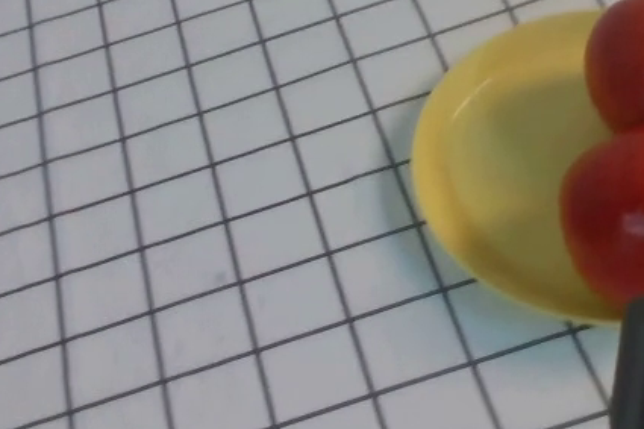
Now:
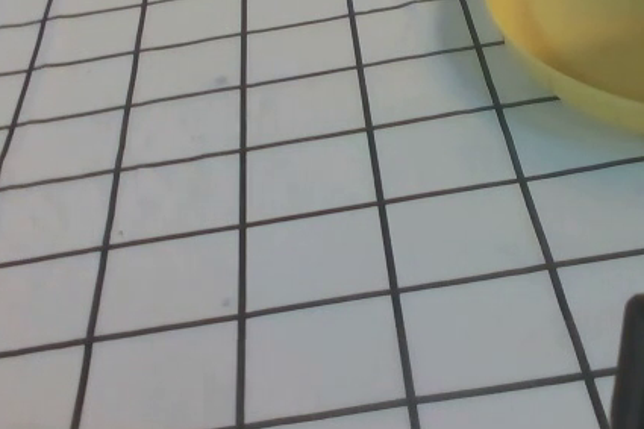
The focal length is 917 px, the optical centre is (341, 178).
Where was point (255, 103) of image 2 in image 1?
[254, 300]
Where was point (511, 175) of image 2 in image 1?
[463, 358]
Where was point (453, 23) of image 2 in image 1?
[393, 199]
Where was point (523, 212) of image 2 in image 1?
[477, 395]
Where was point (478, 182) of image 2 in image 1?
[440, 368]
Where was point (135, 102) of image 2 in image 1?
[157, 306]
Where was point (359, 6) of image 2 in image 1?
[314, 183]
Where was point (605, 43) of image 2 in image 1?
[514, 218]
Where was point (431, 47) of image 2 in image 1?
[380, 228]
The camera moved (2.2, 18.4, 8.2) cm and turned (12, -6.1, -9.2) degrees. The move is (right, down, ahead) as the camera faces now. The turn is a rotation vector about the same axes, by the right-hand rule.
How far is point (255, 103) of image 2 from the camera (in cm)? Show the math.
In image 1: (254, 300)
Lens distortion: small
With the camera's turn undone = (254, 300) rotated by (-12, 6.1, 9.2) degrees = (315, 494)
Disparity in y = 494 - 103 = 391 px
Pixels from centre = 494 - 178 = 316 px
Depth = (focal length * move down - pixels from centre * move ahead) / disparity = (917 * 18.4 - 316 * 8.2) / 391 = (16872.8 - 2591.2) / 391 = 14281.6 / 391 = 36.5 cm
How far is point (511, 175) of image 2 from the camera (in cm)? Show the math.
In image 1: (463, 358)
Lens distortion: small
With the camera's turn undone = (463, 358) rotated by (-12, 6.1, 9.2) degrees = (527, 602)
Disparity in y = 602 - 175 = 427 px
Pixels from centre = 602 - 178 = 424 px
Depth = (focal length * move down - pixels from centre * move ahead) / disparity = (917 * 18.4 - 424 * 8.2) / 427 = (16872.8 - 3476.8) / 427 = 13396 / 427 = 31.4 cm
